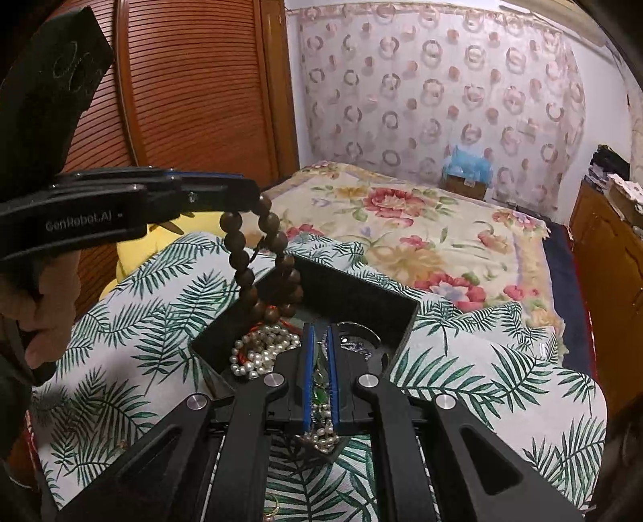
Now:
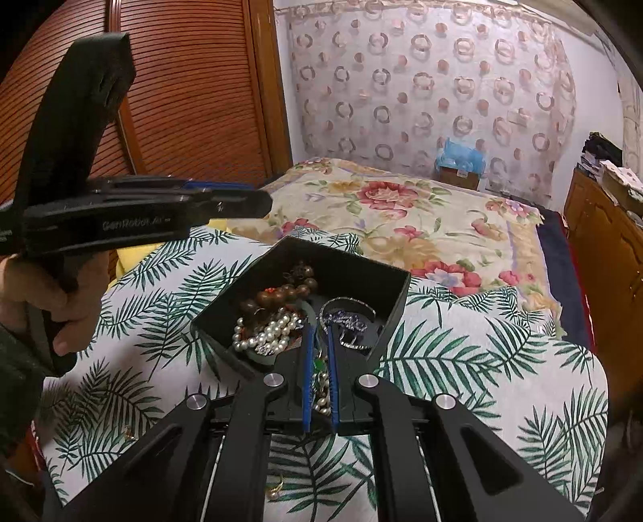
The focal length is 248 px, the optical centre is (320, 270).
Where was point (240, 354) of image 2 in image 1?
[238, 378]
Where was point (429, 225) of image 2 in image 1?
[435, 236]
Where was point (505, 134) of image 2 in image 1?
[513, 144]
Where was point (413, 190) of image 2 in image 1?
[420, 198]
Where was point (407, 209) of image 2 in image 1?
[414, 218]
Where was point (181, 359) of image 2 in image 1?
[178, 375]
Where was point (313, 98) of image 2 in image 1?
[321, 101]
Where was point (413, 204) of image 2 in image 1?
[419, 213]
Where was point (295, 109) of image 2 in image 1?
[304, 111]
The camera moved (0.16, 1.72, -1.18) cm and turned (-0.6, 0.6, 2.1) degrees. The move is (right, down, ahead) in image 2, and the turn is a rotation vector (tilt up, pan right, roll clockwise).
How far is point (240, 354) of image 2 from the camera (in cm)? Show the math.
Same point in image 1: (238, 378)
Lens distortion: too large to triangulate
Depth ≈ 20.2 cm
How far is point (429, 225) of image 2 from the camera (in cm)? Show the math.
Same point in image 1: (435, 236)
Lens distortion: too large to triangulate
Depth ≈ 84.2 cm
